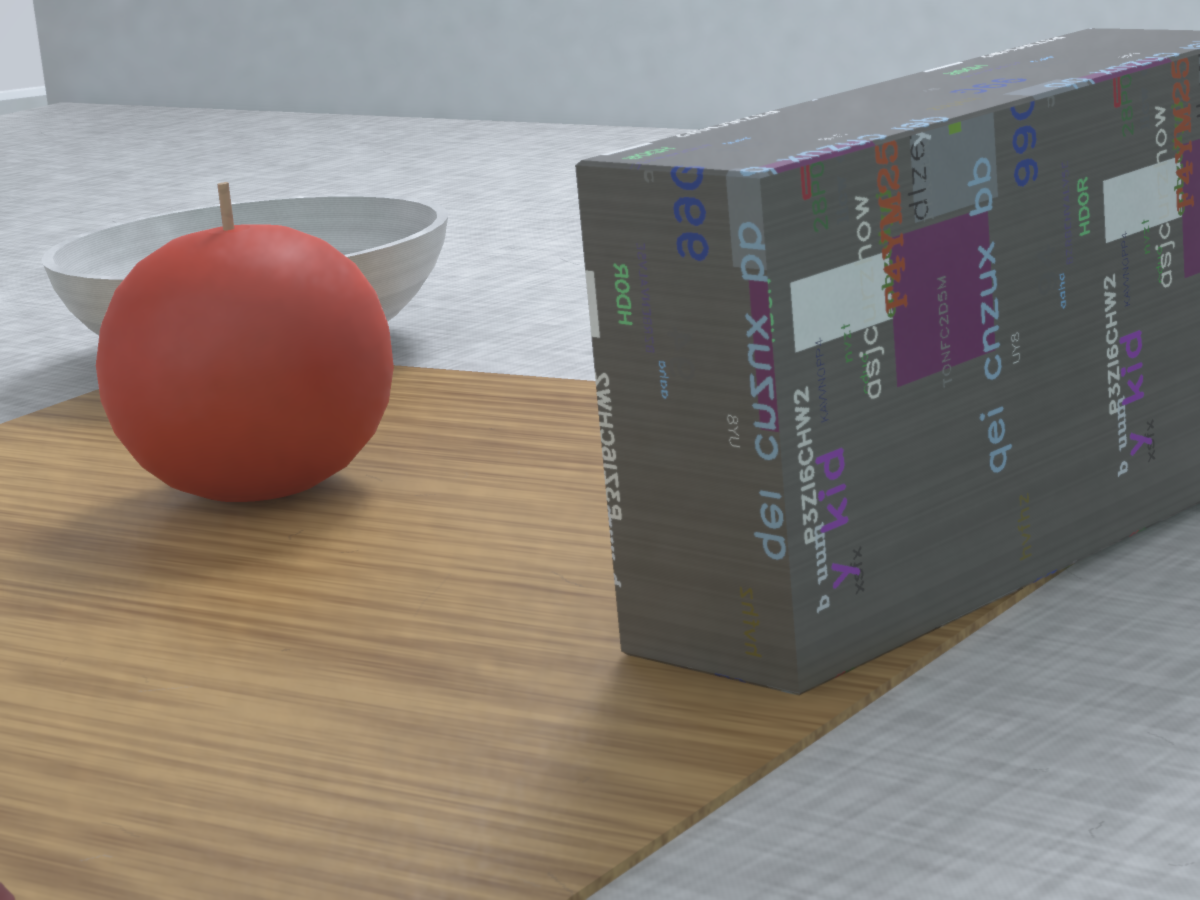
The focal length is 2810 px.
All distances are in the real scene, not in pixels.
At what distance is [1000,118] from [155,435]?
0.666 feet

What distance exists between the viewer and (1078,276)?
1.693 ft

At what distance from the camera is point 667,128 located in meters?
1.092

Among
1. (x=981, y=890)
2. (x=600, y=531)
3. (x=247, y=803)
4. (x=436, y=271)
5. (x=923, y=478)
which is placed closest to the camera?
(x=981, y=890)

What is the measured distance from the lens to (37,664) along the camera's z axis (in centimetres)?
52.6

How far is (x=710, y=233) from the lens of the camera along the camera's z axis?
460 mm

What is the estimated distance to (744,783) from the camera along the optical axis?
441 millimetres

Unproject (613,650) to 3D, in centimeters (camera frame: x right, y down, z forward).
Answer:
(0.2, 3.6, 50.4)

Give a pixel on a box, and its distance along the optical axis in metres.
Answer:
(895, 350), 0.480 metres

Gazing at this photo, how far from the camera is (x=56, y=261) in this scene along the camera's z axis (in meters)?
0.756

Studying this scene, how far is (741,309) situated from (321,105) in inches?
30.94

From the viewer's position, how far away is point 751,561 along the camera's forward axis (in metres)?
0.472

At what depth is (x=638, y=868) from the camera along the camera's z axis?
41.6 cm

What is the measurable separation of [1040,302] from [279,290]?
17.0cm

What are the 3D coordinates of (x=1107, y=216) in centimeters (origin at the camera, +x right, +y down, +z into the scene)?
(9.4, -4.3, 52.0)

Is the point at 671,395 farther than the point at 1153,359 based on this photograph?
No

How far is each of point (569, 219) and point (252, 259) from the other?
336 millimetres

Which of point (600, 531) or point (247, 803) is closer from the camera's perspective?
point (247, 803)
